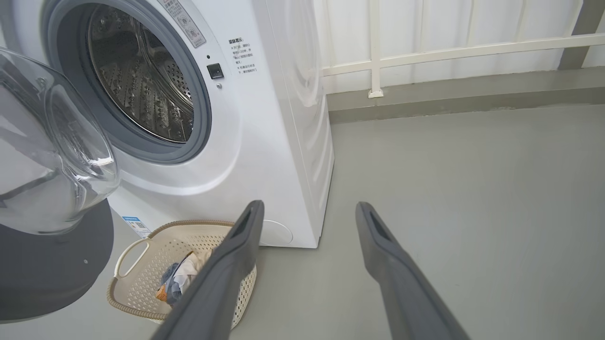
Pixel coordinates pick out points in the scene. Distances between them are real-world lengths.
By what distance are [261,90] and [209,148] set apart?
0.600 feet

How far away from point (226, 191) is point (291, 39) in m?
0.328

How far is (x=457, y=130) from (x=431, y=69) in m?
0.418

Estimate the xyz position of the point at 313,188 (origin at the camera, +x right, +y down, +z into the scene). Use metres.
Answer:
(0.027, 0.043, 0.558)

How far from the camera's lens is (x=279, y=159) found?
424 mm

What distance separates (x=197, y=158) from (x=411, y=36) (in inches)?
41.65

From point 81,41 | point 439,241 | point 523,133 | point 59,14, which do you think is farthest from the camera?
point 523,133

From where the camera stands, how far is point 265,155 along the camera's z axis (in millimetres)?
425

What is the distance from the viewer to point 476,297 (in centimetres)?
44.0

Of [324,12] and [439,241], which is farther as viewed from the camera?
[324,12]

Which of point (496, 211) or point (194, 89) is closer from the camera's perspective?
point (194, 89)

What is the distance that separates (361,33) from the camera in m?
1.057

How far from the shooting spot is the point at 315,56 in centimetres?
60.2

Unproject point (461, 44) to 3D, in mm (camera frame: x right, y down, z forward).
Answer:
(690, -549, 996)

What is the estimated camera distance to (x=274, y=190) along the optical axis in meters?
0.476

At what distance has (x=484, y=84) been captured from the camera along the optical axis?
1.039 m

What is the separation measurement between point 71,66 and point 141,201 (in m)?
0.327

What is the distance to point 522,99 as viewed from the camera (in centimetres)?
93.1

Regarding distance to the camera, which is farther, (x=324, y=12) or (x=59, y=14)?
(x=324, y=12)

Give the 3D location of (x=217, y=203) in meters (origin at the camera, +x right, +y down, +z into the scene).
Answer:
(-0.196, 0.078, 0.541)

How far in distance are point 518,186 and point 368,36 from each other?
0.833 metres

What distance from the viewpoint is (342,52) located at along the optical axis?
112.1cm

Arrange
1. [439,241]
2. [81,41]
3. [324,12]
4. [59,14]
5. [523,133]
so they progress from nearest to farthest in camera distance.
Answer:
[59,14], [81,41], [439,241], [523,133], [324,12]
